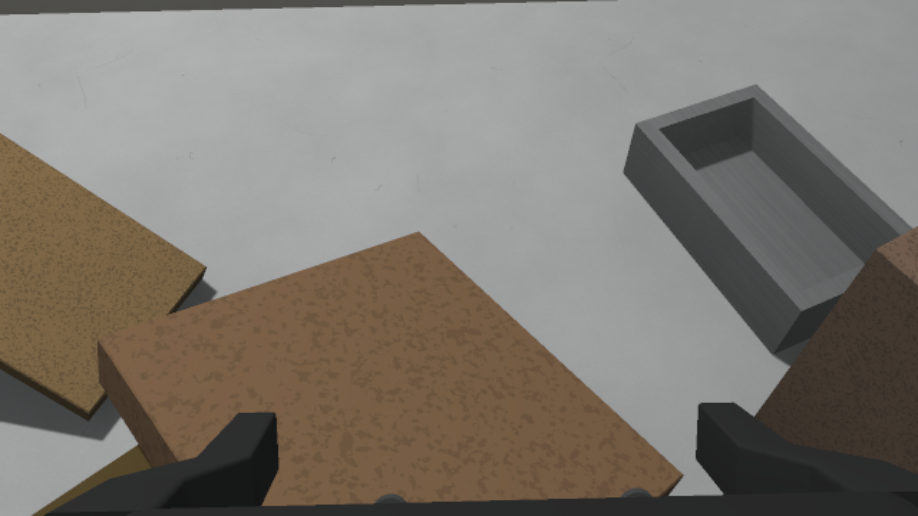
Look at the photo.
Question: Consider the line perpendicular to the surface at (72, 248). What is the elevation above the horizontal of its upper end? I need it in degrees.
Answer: About 62°

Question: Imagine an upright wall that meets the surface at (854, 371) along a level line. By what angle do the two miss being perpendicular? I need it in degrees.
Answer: About 90°

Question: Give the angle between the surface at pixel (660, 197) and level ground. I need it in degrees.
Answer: About 90°

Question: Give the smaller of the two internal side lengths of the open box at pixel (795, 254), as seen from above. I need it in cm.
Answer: About 4.4 cm

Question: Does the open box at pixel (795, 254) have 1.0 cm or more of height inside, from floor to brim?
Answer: Yep

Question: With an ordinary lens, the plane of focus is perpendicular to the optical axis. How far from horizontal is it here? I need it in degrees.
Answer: About 38°

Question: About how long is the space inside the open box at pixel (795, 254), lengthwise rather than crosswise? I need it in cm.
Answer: About 8.1 cm

